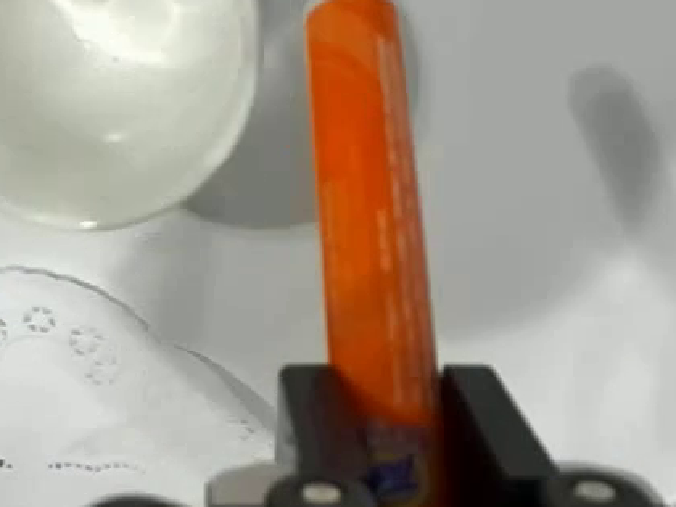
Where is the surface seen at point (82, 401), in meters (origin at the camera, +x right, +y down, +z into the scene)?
(-0.093, 0.054, 0.422)

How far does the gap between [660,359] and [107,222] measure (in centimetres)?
20.3

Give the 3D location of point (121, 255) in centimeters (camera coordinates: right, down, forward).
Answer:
(-7.5, 0.1, 40.3)

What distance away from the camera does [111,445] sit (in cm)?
43.0

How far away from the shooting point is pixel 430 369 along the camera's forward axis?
0.177 m

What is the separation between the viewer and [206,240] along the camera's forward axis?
399 mm

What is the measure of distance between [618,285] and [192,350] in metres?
0.145

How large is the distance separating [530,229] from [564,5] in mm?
72

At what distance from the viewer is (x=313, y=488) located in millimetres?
129

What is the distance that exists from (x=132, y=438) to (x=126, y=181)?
0.485 ft

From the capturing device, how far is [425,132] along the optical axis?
0.376 meters

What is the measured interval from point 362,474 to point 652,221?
0.269 meters

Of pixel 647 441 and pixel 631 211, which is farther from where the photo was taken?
pixel 647 441

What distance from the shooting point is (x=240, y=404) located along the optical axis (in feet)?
1.395

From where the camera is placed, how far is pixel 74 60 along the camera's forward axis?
0.353m

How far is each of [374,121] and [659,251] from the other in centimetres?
21.6

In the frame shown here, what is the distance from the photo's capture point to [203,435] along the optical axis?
1.402 feet

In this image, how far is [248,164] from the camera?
0.386 metres

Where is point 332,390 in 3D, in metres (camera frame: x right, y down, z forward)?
(-0.001, 0.018, 0.159)
